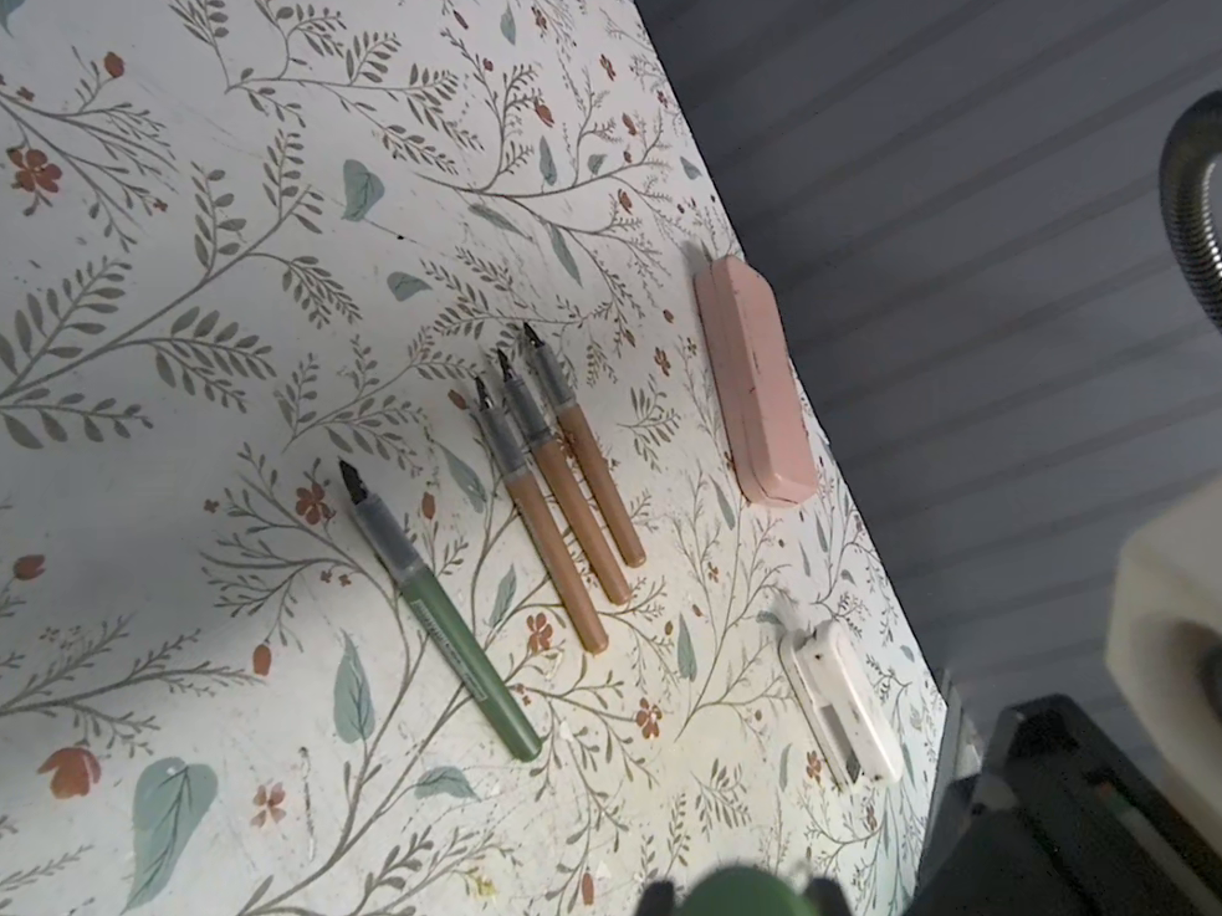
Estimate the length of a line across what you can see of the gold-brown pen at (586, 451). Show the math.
True span ≈ 12.0 cm
Edges: (528, 324), (639, 566)
Apparent span = √((639 - 528)² + (566 - 324)²) = 266 px
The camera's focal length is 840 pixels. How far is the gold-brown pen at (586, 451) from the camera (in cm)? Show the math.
Depth = focal length · true span / apparent span = 840 · 12.0 / 266 = 37.9 cm
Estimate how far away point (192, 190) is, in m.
0.271
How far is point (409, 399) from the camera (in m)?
0.323
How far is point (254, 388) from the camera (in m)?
0.267
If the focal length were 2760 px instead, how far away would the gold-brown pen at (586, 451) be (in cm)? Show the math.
Depth = focal length · true span / apparent span = 2760 · 12.0 / 266 = 124.5 cm
